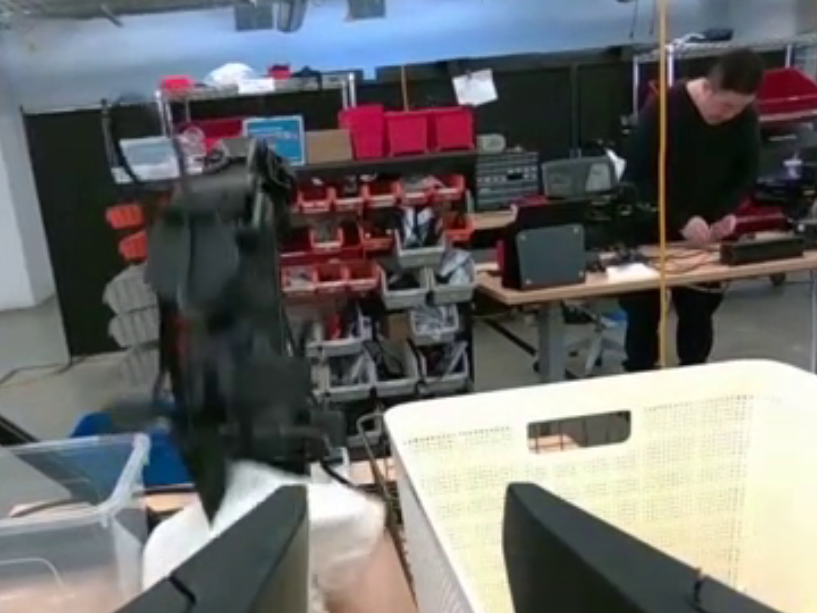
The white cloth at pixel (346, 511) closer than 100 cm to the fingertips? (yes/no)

yes

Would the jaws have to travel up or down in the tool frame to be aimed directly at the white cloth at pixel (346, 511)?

down

